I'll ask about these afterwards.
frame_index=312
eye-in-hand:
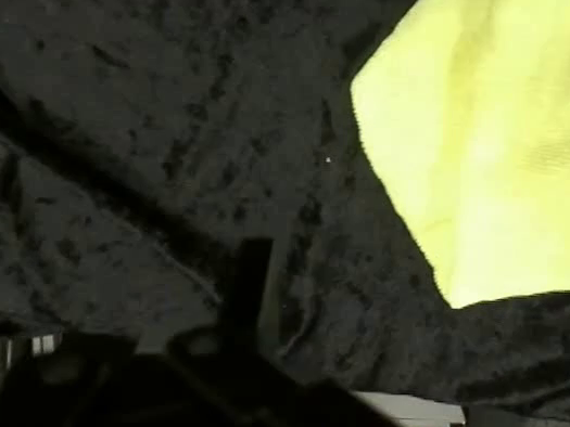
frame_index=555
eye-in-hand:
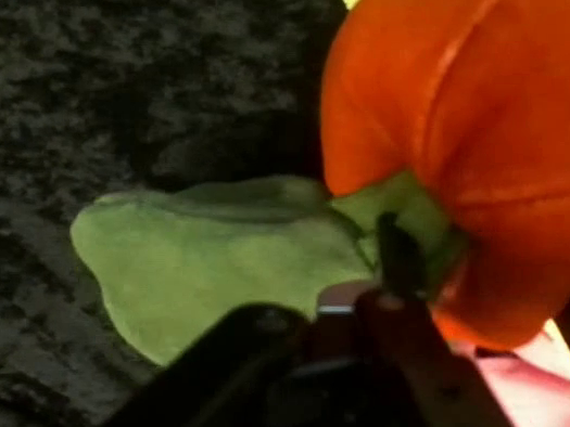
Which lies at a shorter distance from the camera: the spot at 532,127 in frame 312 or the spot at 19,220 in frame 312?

The spot at 532,127 in frame 312.

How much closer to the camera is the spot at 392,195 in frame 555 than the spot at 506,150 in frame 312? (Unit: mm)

129 mm.

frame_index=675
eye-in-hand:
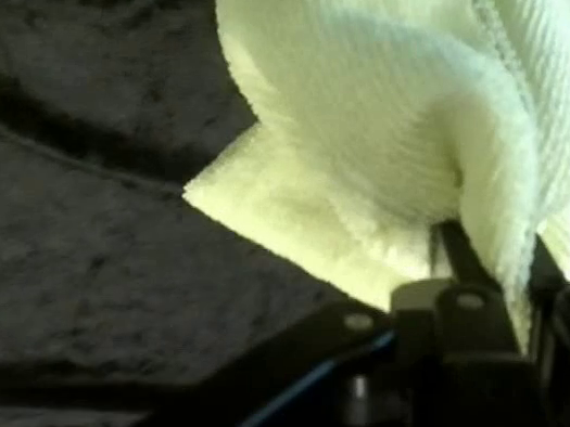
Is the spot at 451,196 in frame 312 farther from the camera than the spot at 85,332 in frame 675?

Nope.

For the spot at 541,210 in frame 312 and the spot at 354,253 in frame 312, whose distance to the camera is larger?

The spot at 354,253 in frame 312.

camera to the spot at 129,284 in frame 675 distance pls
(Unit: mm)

~409 mm.

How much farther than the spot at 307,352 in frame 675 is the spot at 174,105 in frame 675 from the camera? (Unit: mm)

~238 mm.

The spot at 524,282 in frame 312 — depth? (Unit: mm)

~329 mm.

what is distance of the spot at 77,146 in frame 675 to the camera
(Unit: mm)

~356 mm.

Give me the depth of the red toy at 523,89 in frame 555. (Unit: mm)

~132 mm.

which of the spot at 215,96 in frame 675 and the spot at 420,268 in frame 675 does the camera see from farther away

The spot at 215,96 in frame 675.

